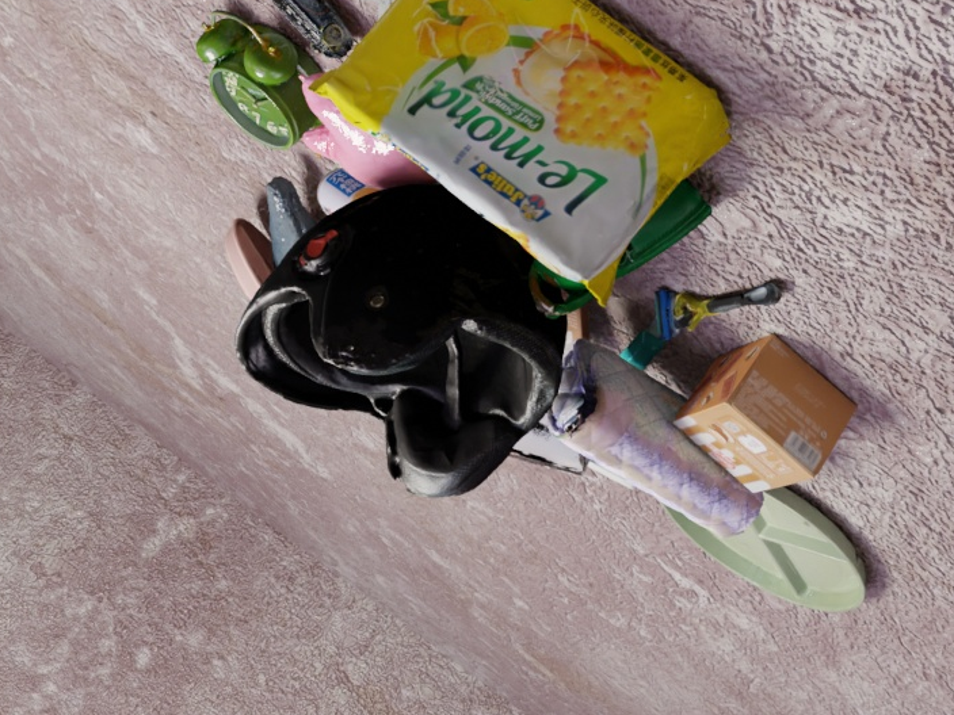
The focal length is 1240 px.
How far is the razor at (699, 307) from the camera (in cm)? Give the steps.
Edge pixels: (656, 303), (785, 293)
Physical span across the line of sight ≈ 10.2 cm
Span in pixels = sqrt((785 - 656)^2 + (303 - 293)^2) = 129 px
Distance from the camera = focal length * physical span / span in pixels = 1240 * 10.2 / 129 = 98.0 cm
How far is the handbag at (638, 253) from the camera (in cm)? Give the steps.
Edge pixels: (534, 297), (708, 202)
Physical span across the line of sight ≈ 14.6 cm
Span in pixels = sqrt((708 - 534)^2 + (297 - 202)^2) = 198 px
Distance from the camera = focal length * physical span / span in pixels = 1240 * 14.6 / 198 = 91.4 cm
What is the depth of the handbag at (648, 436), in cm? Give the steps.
Edge pixels: (561, 376), (759, 514)
Physical span across the line of sight ≈ 21.2 cm
Span in pixels = sqrt((759 - 561)^2 + (514 - 376)^2) = 241 px
Distance from the camera = focal length * physical span / span in pixels = 1240 * 21.2 / 241 = 109.1 cm
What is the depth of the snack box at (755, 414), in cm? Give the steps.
Edge pixels: (708, 367), (823, 466)
Physical span across the line of sight ≈ 12.4 cm
Span in pixels = sqrt((823 - 708)^2 + (466 - 367)^2) = 152 px
Distance from the camera = focal length * physical span / span in pixels = 1240 * 12.4 / 152 = 101.2 cm
